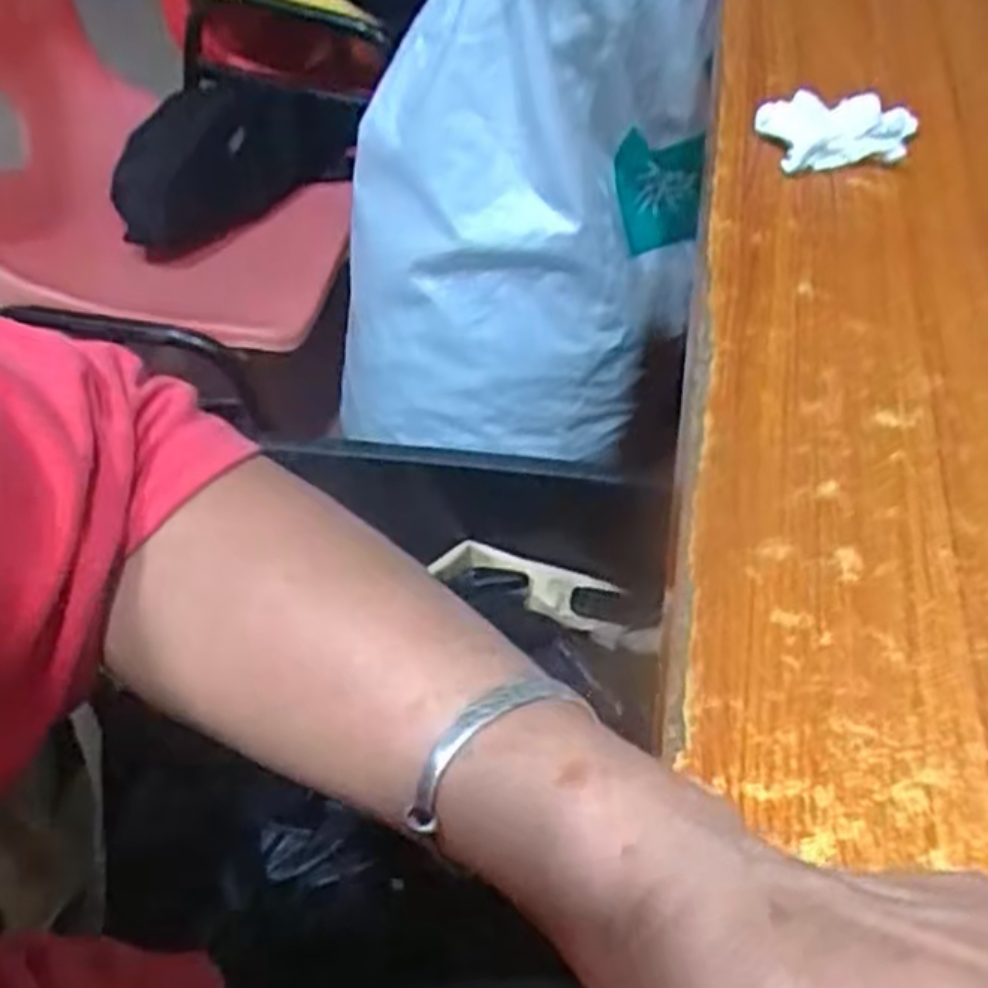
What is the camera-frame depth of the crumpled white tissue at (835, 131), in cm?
50.2
